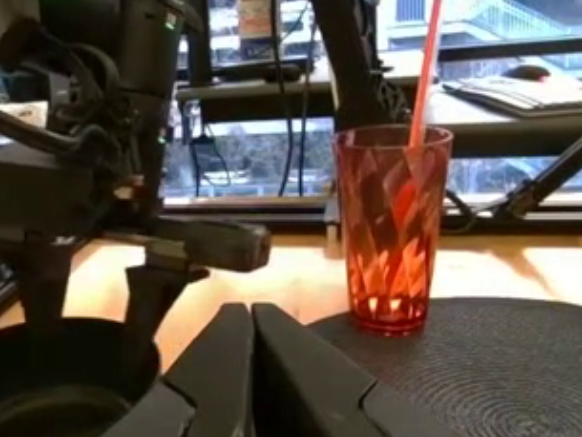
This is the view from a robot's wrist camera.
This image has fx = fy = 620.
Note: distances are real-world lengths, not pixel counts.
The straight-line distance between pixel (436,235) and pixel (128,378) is two hundred sixty-eight millimetres.
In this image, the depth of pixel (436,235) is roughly five hundred twenty-two millimetres.
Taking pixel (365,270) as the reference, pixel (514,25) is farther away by two thousand seven hundred twenty-five millimetres.
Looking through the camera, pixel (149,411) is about sixty-six millimetres away.
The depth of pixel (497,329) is five hundred forty-one millimetres.
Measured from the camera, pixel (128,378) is four hundred thirty-four millimetres away.
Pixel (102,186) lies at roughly three hundred seventeen millimetres from the camera.
